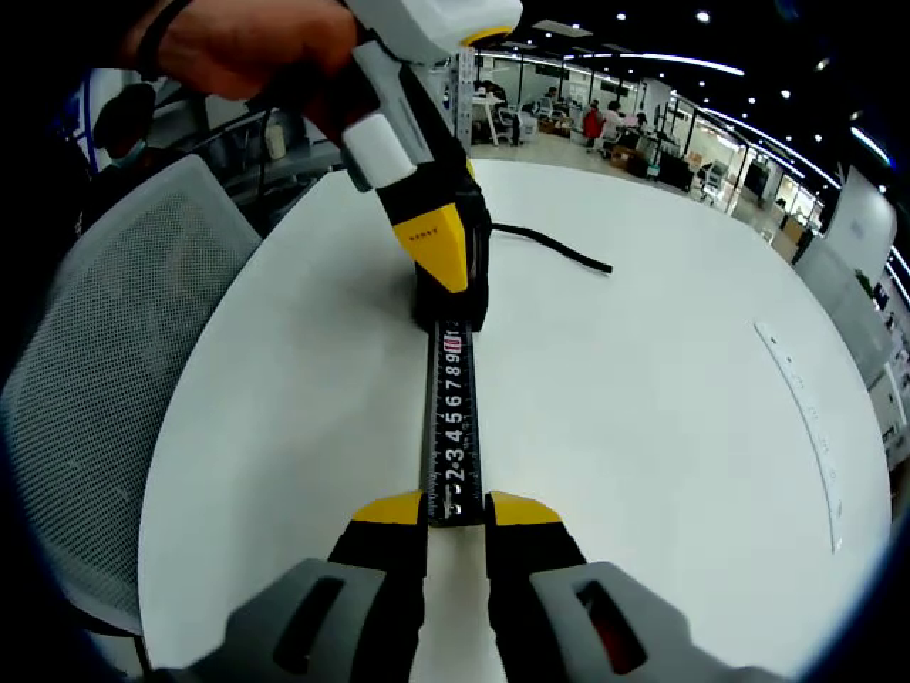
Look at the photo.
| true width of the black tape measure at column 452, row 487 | 0.9 inches |
